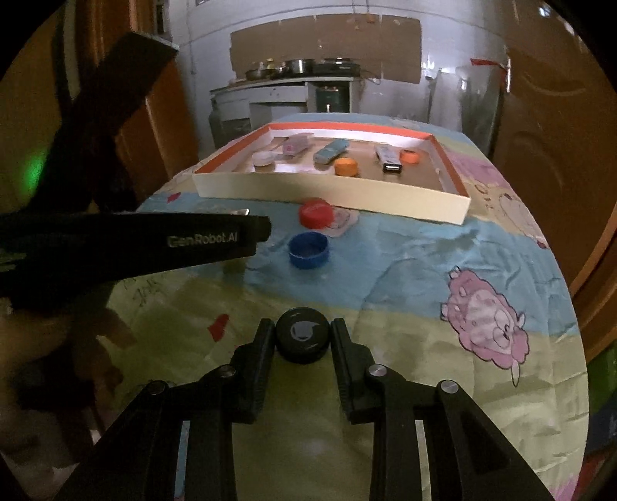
Find which of the point at (408, 78) and the round black cap near (303, 339) lies farther from the camera.

the point at (408, 78)

ok so the point at (428, 268) and the point at (476, 152), which one is further away from the camera in this shot

the point at (476, 152)

What's the depth to the point at (175, 121)?

about 302 mm

The point at (328, 288) or the point at (335, 64), farther from camera?

the point at (335, 64)

